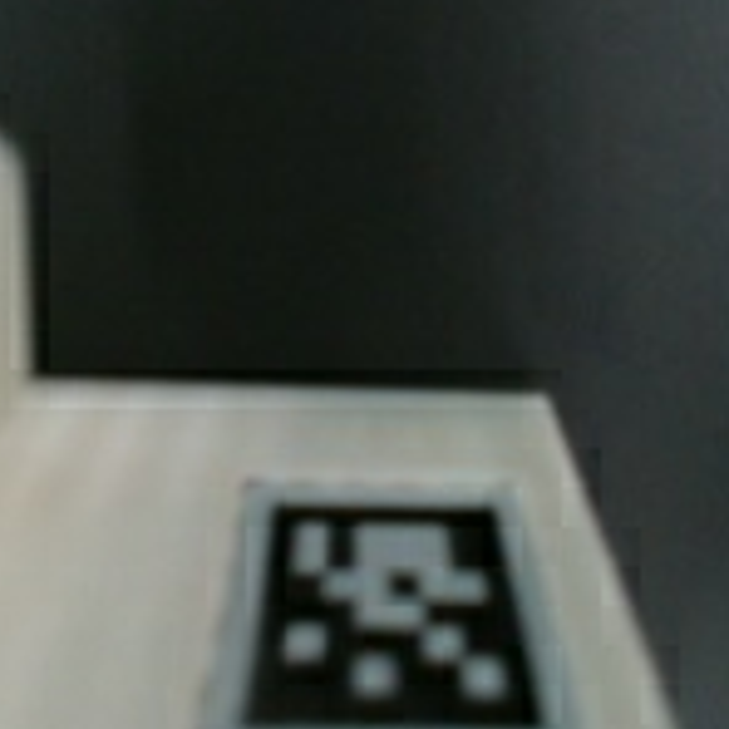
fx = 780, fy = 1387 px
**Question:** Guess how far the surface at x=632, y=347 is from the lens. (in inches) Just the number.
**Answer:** 3.2

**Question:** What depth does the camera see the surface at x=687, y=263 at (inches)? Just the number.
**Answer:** 3.2

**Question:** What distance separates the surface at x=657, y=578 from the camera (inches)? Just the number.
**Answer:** 3.4

